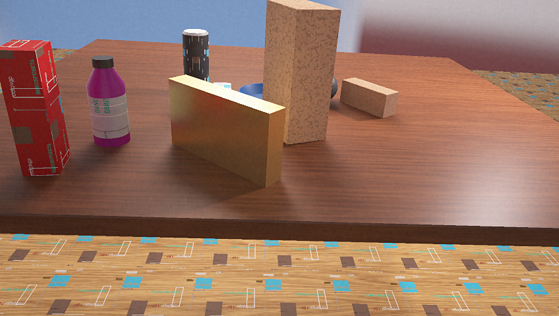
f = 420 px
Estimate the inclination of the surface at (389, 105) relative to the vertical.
0°
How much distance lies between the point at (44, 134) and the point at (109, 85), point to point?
12 cm
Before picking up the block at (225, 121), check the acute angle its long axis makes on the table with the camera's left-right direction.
39°
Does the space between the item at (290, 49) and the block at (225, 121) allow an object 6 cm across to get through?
Yes
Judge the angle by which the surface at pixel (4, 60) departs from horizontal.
90°
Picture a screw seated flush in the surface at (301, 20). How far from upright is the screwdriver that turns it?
90°
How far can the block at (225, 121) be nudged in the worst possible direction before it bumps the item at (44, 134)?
15 cm
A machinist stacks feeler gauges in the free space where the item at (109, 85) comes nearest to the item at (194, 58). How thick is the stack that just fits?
22 cm
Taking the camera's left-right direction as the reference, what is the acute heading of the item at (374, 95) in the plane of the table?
50°
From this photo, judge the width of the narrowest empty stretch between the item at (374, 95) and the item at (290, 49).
15 cm
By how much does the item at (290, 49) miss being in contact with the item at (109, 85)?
24 cm
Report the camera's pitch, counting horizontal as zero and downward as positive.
27°
